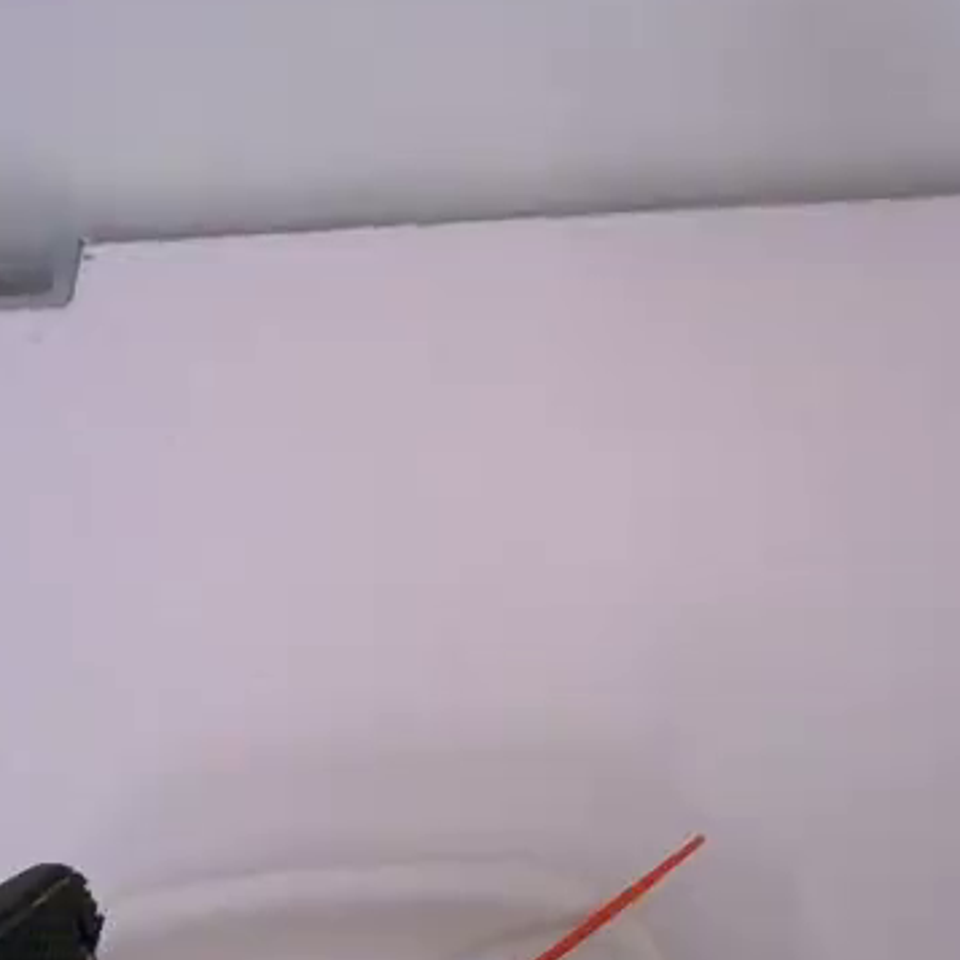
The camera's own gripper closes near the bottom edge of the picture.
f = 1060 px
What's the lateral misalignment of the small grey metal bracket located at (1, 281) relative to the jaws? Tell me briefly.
Roughly 9.6 in left.
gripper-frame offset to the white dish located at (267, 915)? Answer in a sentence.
It's 3.5 in left, 5.6 in down and 5.5 in forward in the gripper's frame.
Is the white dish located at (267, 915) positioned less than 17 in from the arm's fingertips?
Yes
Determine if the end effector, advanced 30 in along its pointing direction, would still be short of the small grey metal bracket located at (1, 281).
No
